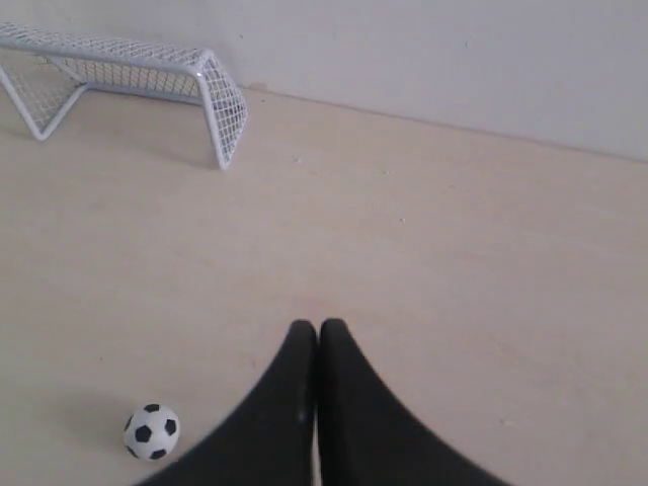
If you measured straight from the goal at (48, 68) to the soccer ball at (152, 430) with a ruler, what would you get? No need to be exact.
It's about 0.46 m.

